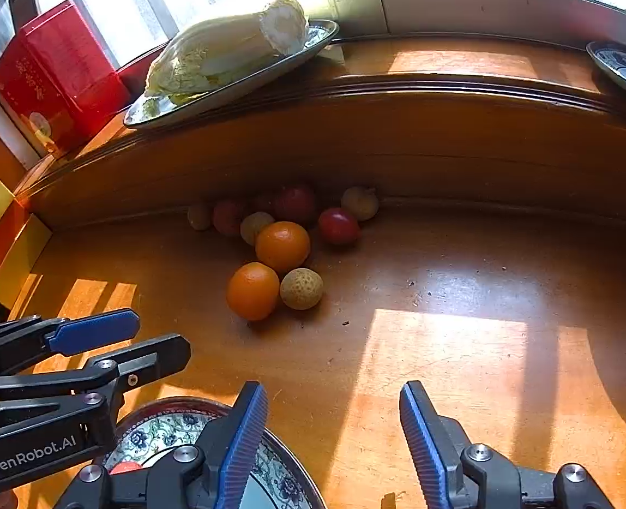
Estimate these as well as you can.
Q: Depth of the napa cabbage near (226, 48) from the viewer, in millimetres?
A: Approximately 166 millimetres
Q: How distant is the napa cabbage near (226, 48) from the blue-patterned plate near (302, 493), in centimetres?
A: Approximately 23.7 centimetres
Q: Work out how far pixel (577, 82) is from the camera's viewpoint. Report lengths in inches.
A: Approximately 5.2 inches
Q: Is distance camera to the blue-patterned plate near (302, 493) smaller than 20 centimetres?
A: Yes
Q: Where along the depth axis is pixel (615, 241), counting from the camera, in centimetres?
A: Approximately 16.4 centimetres
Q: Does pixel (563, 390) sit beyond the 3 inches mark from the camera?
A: Yes
